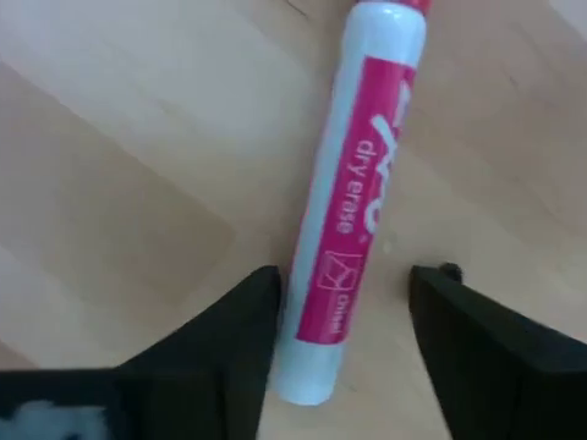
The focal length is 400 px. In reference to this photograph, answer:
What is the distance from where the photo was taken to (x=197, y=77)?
3.64 inches

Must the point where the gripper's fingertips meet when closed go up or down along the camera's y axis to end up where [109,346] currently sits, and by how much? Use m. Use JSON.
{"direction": "down", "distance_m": 0.019}

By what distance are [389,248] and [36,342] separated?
10.3 centimetres

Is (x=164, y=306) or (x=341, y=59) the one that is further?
(x=164, y=306)

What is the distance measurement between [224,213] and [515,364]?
2.78 inches

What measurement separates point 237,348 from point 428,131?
64 millimetres

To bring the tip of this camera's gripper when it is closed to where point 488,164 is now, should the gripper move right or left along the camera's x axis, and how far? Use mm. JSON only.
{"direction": "right", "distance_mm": 31}

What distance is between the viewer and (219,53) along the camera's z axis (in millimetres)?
91

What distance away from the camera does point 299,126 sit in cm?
9.4

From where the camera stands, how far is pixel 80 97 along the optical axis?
9.6cm

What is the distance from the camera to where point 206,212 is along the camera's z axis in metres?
0.102

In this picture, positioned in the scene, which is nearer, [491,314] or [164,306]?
[491,314]

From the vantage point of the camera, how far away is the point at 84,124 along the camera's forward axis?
98mm

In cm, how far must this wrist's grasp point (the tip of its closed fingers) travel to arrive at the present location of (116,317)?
6.6

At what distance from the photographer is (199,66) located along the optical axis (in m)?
0.092

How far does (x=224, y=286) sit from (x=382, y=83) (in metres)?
0.064

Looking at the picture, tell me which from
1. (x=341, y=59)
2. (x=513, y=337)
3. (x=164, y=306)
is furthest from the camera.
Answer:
(x=164, y=306)

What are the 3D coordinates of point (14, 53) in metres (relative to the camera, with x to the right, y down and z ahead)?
(-0.065, -0.039, 0.094)

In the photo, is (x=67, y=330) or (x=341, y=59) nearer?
(x=341, y=59)

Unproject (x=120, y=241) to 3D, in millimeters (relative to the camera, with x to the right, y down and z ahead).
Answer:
(-45, 6, 106)

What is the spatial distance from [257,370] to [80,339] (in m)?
0.063

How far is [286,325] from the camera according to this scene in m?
0.101

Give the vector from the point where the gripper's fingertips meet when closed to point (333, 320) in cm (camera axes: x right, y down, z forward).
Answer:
(-0.6, 0.7, -1.3)

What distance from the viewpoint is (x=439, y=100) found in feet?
0.294

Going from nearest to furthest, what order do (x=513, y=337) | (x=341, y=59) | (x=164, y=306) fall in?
(x=513, y=337) → (x=341, y=59) → (x=164, y=306)

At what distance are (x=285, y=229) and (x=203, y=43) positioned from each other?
0.155 ft

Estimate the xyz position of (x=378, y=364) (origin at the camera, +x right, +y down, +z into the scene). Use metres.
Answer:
(0.024, 0.041, 0.111)
